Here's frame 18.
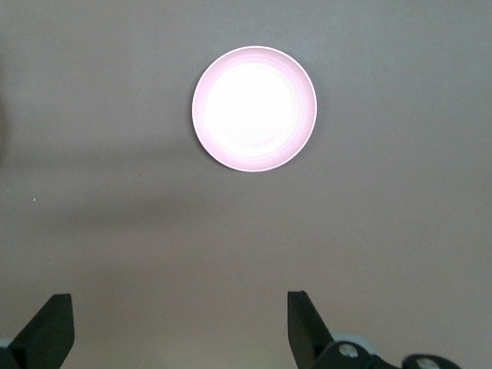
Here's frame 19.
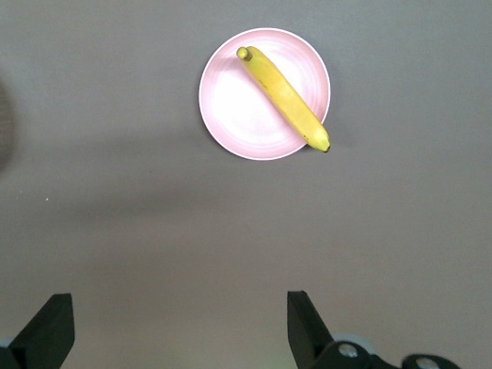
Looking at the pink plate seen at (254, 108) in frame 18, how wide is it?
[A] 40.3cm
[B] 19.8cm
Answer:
[B]
